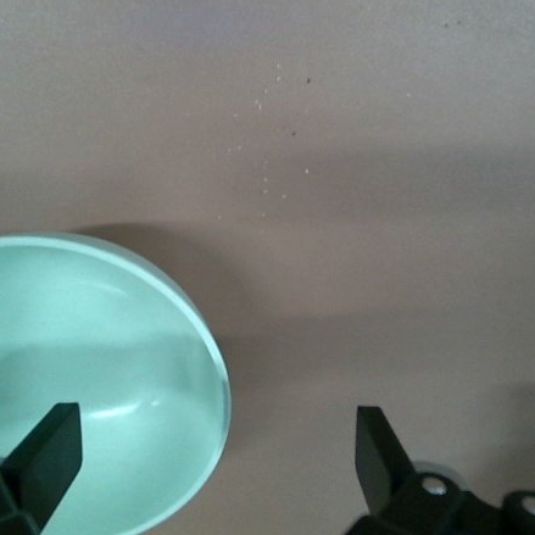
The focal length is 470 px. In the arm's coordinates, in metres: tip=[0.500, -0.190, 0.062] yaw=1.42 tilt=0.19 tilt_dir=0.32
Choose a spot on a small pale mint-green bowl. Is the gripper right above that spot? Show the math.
Small pale mint-green bowl: pixel (0, 328)
Where the gripper would land: (221, 386)
Error right in the image ≈ -0.097 m
Error up in the image ≈ 0.010 m
Image right, in the arm's axes = (cos(yaw), sin(yaw)) = (cos(1.42), sin(1.42)) = (0.150, 0.989)
Image up, in the arm's axes = (-sin(yaw), cos(yaw)) = (-0.989, 0.150)
Move = error right × image right + error up × image up = -0.097 × (0.150, 0.989) + 0.010 × (-0.989, 0.150) = (-0.024, -0.094) m
Goal = tip + move = (0.500, -0.190) + (-0.024, -0.094) = (0.476, -0.284) m
Length of the move = √((-0.024)² + (-0.094)²) = 0.097 m
Lined up (within 0.02 m)? 0.097 ≥ 0.02, so no
